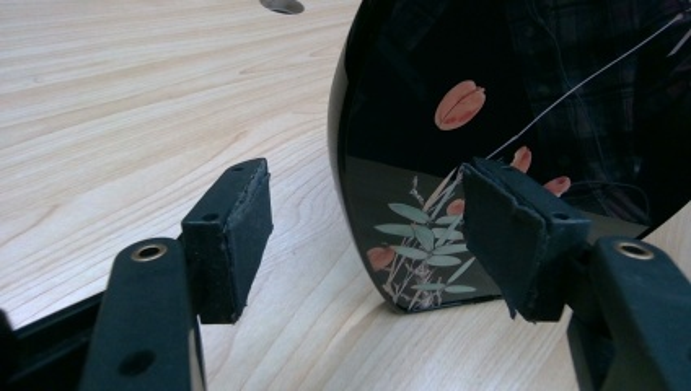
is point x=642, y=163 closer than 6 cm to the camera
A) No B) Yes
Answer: A)
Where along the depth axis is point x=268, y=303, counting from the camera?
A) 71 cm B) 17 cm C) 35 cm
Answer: B)
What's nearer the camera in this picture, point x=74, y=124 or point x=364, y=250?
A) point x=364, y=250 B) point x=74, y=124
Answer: A)
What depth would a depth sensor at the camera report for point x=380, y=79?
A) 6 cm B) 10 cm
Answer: B)
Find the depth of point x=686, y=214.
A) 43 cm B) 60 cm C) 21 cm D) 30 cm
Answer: D)
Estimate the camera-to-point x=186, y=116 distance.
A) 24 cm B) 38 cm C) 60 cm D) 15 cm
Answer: A)
